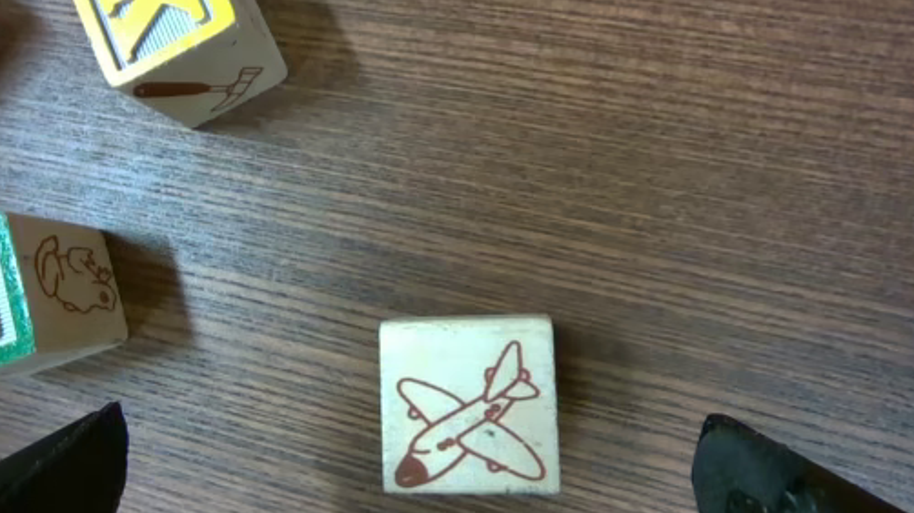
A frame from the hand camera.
relative position of the yellow-faced cube seen at (x=172, y=19) wrt fingertips in gripper coords
Use a full sentence. -> Relative to the jaws and in their own frame, the yellow-faced cube seen at (x=172, y=19) is 4.7 centimeters to the left, 6.0 centimeters up and 5.0 centimeters forward.
